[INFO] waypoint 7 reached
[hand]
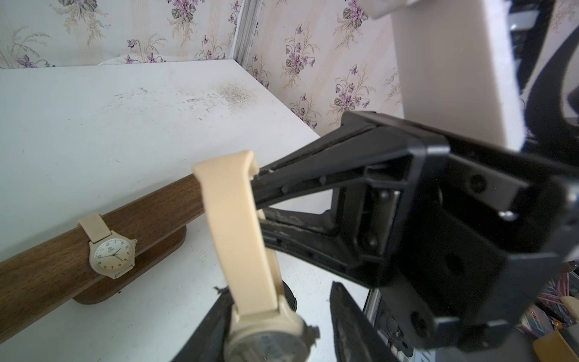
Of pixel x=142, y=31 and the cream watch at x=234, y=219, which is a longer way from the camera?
Pixel x=142, y=31.
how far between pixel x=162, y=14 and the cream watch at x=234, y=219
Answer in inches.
Around 26.4 in.
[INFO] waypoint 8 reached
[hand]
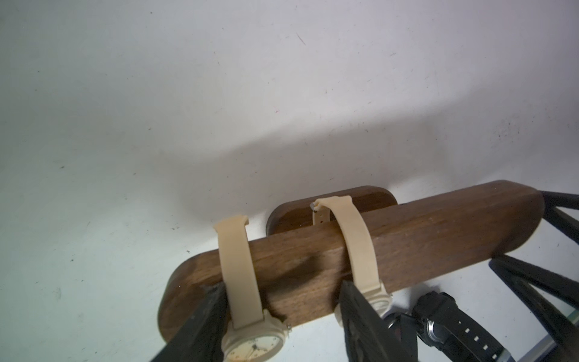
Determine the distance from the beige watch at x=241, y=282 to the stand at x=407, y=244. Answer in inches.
Around 3.6 in.
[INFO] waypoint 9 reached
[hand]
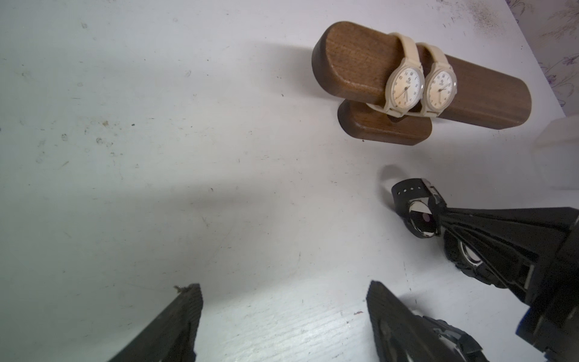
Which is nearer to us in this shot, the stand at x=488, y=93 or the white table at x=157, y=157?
The white table.
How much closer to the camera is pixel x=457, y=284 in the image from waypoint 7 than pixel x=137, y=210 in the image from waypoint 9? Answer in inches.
3.5 in.
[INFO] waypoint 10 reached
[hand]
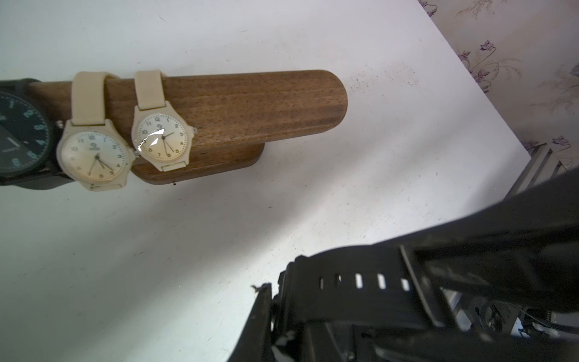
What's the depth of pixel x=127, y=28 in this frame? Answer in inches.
Around 8.9 in.
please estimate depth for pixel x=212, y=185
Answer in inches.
Around 8.3 in.
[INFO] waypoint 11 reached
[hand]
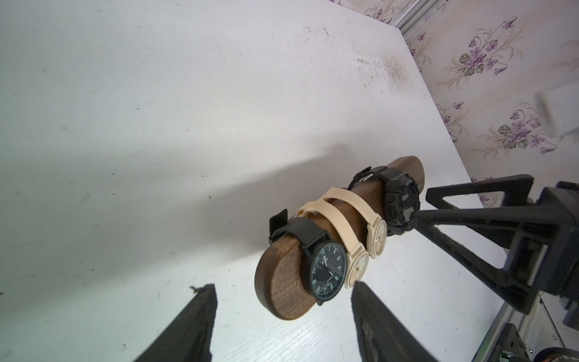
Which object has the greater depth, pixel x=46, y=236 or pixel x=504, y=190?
Pixel x=504, y=190.
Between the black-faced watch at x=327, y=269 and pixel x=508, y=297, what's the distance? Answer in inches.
Around 5.1 in.
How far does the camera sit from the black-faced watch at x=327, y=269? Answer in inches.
Around 5.8 in.
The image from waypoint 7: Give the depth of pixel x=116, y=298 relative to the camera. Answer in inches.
Around 9.2 in.
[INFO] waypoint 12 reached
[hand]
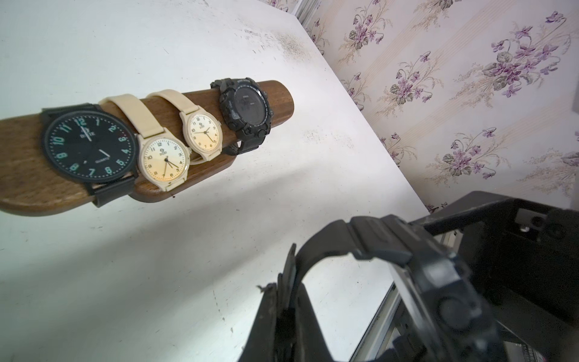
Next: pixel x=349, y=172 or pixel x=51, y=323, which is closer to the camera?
Pixel x=51, y=323.
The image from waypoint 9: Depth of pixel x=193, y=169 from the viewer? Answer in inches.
Around 7.0 in.
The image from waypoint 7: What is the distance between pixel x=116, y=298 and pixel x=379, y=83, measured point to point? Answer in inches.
Around 26.9 in.
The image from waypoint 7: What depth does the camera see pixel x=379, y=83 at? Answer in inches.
Around 22.5 in.
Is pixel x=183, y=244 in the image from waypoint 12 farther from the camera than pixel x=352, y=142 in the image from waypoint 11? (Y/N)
N.
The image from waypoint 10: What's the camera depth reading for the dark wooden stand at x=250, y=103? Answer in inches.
Around 6.1 in.
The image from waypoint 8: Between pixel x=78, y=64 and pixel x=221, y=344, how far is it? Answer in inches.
Around 7.9 in.
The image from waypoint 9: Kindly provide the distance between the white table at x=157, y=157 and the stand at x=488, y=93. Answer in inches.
Around 12.5 in.
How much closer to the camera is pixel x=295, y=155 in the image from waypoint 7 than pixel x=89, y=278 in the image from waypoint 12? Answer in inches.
2.4 in.
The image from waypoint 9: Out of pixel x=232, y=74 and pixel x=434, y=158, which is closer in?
Pixel x=232, y=74.
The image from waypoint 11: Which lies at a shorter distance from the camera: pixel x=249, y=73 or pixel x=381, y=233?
Pixel x=381, y=233.
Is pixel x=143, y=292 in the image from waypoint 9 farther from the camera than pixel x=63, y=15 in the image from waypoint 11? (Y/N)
N.
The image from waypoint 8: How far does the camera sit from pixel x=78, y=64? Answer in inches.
Around 5.8 in.
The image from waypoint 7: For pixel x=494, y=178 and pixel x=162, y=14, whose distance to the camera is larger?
Pixel x=162, y=14.
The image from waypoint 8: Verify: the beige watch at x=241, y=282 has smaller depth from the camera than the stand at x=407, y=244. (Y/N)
Y.
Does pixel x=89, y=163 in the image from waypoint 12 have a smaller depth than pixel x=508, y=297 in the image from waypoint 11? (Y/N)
Y.
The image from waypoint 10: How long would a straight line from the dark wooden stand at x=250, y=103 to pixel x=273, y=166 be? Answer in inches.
Around 3.6 in.
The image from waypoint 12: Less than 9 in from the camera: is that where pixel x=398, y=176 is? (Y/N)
N.
